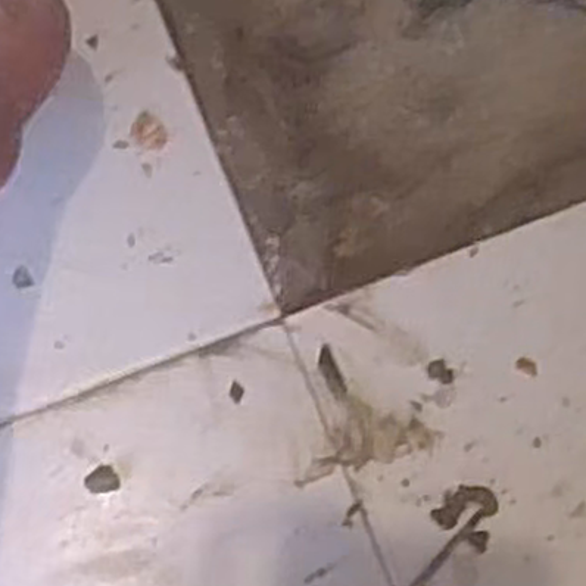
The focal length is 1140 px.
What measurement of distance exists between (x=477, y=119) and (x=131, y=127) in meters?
0.172

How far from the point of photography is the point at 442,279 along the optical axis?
1.752 ft

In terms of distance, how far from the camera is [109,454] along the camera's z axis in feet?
1.656

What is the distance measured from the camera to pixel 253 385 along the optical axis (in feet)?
1.695

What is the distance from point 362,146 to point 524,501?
190mm

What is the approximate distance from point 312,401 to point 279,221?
87mm

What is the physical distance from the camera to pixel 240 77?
0.554m

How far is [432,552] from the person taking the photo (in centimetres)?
50.6

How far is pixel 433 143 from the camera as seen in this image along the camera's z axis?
1.877ft

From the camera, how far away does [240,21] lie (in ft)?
1.840

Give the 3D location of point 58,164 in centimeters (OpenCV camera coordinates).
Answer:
(-10.8, -5.9, 53.3)

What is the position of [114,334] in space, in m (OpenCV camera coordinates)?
(-0.081, 0.019, 0.515)

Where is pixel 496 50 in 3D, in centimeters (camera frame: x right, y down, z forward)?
(10.2, -12.1, 57.9)

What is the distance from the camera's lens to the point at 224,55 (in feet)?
1.818

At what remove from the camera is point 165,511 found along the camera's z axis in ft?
1.645
